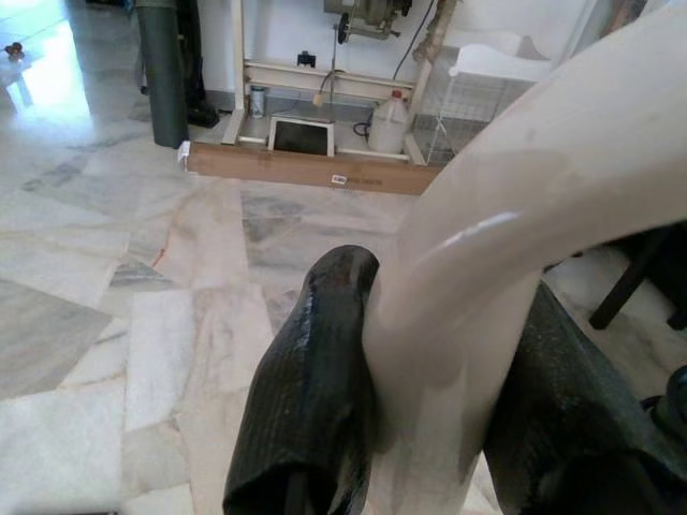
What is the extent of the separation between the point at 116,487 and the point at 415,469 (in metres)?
0.843

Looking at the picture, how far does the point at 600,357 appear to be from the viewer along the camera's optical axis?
0.205 ft

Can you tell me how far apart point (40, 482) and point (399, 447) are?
2.935 ft

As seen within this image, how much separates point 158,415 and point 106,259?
49.4 cm

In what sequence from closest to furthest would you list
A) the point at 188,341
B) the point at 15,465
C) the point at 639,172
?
1. the point at 639,172
2. the point at 15,465
3. the point at 188,341

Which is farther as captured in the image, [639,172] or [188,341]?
[188,341]

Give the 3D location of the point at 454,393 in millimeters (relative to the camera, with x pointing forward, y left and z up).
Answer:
(61, -15, -19)

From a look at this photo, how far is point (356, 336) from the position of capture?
64 millimetres

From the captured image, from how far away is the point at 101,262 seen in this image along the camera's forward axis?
1111 mm

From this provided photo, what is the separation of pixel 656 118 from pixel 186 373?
3.164 feet

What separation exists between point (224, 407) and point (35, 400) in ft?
1.147

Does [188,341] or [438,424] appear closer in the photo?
[438,424]

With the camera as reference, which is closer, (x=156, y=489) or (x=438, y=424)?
(x=438, y=424)

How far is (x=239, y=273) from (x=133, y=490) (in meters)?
0.566

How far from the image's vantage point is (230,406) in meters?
0.865

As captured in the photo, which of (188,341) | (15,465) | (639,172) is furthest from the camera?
(188,341)

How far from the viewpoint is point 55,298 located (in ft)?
3.270

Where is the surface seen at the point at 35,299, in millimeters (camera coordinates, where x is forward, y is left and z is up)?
(985, 716, -102)

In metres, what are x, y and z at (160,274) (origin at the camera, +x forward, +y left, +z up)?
(1.112, 0.483, -0.049)

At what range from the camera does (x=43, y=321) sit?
94.4 cm

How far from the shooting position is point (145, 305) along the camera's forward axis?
102.4 cm

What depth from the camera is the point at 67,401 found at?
2.692ft

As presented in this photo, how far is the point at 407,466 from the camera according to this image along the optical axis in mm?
72
